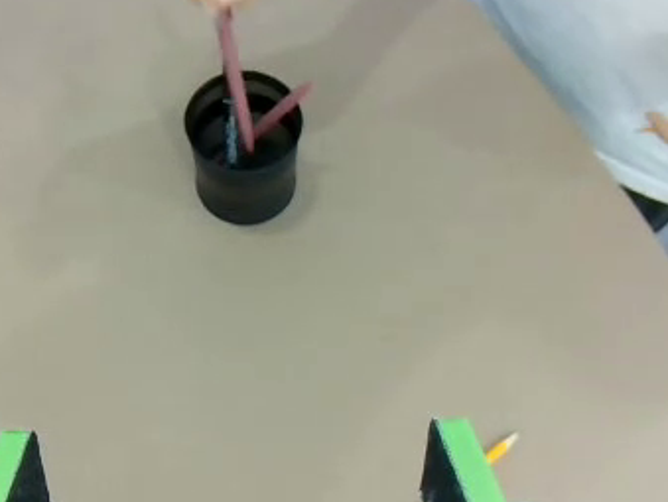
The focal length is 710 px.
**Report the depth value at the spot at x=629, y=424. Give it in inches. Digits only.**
21.3

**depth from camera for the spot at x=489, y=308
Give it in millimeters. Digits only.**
563

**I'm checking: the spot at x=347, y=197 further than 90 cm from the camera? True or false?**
False

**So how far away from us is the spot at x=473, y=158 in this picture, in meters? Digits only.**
0.608

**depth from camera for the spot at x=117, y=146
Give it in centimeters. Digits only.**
58.1

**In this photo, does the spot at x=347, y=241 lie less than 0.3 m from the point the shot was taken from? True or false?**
False

